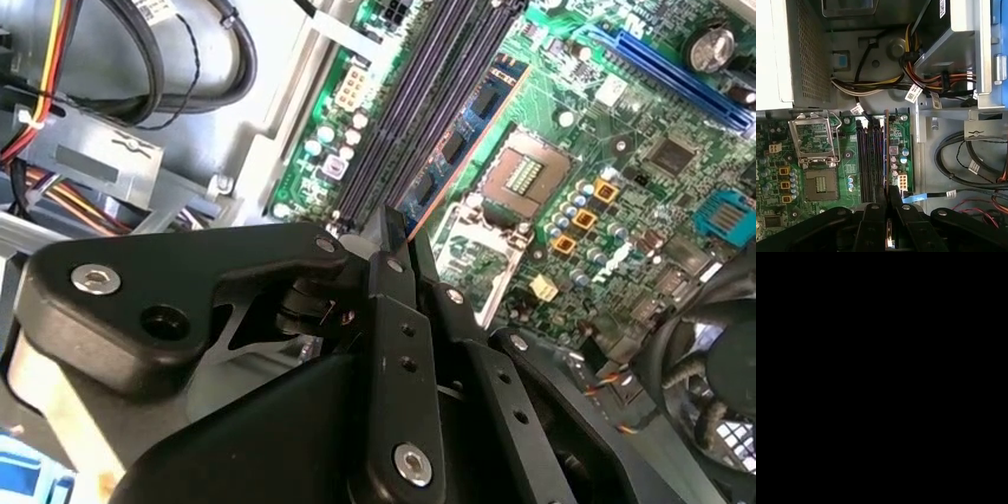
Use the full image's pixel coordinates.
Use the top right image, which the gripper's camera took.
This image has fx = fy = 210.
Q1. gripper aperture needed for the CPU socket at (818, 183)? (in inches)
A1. It's about 1.6 inches across.

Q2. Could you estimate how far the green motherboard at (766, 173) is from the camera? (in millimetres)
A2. About 267 millimetres.

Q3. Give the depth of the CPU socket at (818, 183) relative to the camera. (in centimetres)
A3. Somewhere near 26.9 centimetres.

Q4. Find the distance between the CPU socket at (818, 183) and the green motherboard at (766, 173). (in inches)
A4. About 2.7 inches apart.

